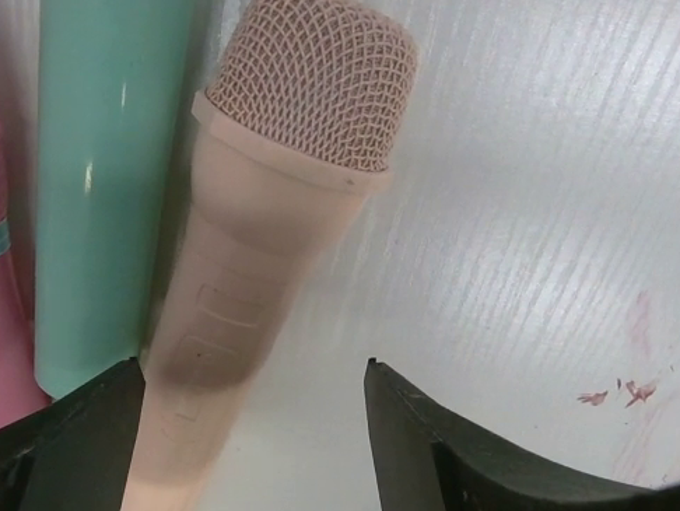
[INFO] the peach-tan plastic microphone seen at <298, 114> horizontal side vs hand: Right
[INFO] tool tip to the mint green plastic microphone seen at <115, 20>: 9.1 centimetres
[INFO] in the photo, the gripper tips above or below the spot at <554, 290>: Below
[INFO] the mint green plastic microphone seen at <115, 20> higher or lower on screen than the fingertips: Higher
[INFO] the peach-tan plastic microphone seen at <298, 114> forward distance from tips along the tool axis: 1.8 centimetres
